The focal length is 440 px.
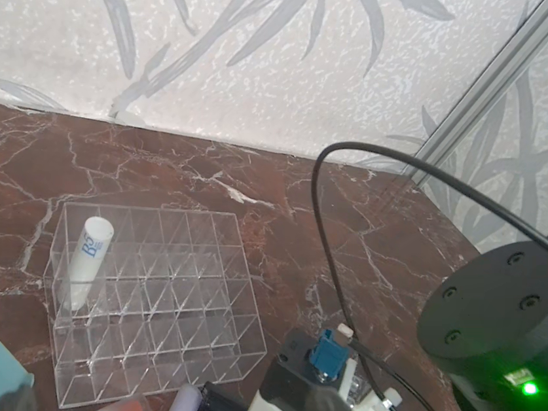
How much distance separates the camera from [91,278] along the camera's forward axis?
0.889ft

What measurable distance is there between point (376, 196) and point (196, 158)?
0.32m

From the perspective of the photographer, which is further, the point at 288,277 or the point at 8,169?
the point at 288,277

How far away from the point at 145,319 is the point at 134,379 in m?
0.04

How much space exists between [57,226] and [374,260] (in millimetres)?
394

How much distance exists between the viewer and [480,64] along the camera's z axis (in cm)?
83.5

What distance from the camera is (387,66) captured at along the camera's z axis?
733 mm

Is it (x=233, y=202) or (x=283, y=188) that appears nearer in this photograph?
(x=233, y=202)

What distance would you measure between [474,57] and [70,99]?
66.3 centimetres

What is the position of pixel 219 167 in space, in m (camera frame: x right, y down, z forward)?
(-0.072, -0.046, 0.561)

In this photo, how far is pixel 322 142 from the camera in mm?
779

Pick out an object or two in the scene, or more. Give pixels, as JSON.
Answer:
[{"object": "organizer", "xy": [154, 311]}]

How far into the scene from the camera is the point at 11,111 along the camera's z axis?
16.25 inches

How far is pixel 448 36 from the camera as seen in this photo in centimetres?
75.2

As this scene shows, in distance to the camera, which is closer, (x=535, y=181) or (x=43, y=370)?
(x=43, y=370)

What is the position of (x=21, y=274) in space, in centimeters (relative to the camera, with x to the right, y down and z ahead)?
(-18.8, 5.0, 30.1)

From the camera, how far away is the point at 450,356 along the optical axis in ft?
0.58

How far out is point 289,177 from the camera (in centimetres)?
63.6
